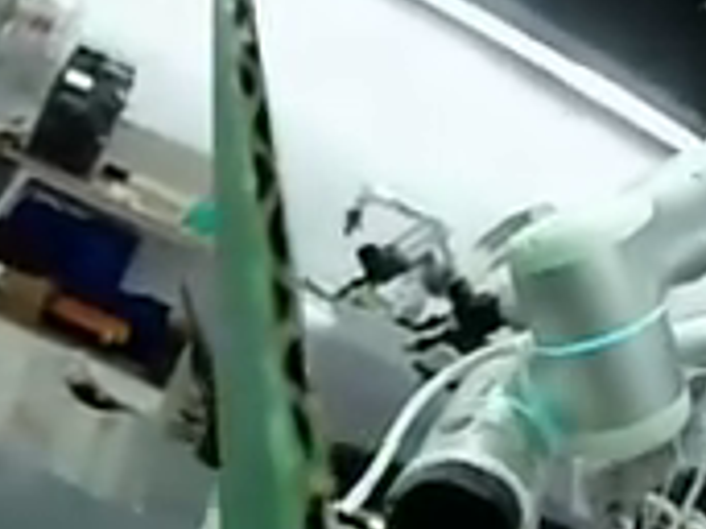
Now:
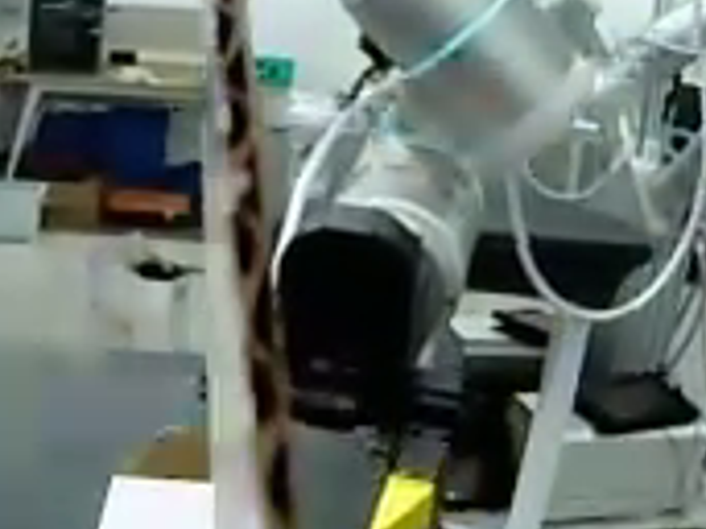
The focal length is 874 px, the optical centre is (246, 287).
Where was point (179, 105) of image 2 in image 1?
[151, 238]
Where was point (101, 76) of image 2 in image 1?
[89, 184]
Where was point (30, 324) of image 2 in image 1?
out of view
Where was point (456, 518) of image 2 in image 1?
out of view
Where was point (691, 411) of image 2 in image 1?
out of view
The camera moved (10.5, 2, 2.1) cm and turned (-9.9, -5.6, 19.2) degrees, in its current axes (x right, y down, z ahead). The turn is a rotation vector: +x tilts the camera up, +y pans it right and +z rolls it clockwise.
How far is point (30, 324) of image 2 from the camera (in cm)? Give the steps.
Match in image 1: out of view, so can't triangulate
Estimated depth ≈ 297.3 cm
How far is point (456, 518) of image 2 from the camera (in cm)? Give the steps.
Match in image 1: out of view, so can't triangulate
Estimated depth ≈ 178.1 cm
